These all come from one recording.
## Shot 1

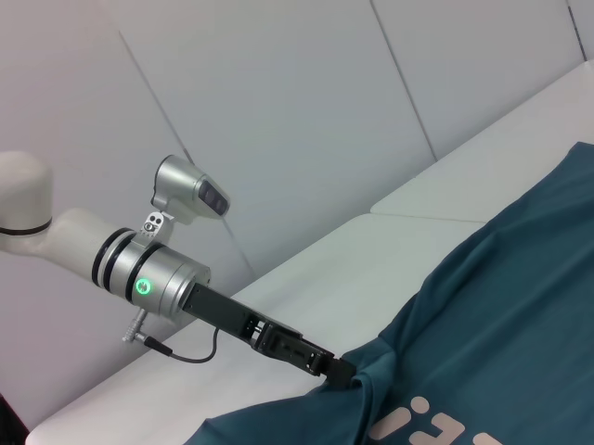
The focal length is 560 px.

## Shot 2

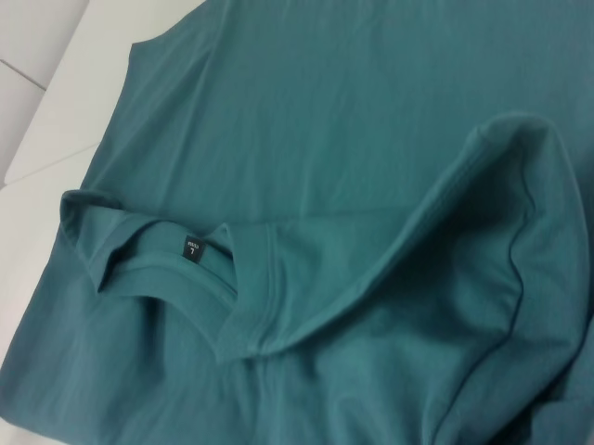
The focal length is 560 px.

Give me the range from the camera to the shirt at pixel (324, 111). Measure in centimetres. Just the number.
36.8
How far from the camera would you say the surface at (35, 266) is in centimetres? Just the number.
59.7
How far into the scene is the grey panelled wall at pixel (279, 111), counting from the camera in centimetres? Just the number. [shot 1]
92.0
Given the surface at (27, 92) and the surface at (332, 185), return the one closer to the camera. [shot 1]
surface at (27, 92)
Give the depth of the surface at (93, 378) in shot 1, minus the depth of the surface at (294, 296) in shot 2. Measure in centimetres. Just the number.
53.4
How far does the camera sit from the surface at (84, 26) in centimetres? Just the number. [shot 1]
79.4
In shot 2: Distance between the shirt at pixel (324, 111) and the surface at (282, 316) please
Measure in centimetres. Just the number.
14.0
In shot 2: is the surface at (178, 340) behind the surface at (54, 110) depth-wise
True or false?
False.
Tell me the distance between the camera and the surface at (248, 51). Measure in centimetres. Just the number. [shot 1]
88.7
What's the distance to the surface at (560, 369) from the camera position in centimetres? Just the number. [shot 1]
41.2
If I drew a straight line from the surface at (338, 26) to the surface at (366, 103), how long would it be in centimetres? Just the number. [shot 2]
9.3
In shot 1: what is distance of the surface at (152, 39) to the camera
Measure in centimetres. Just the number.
83.0
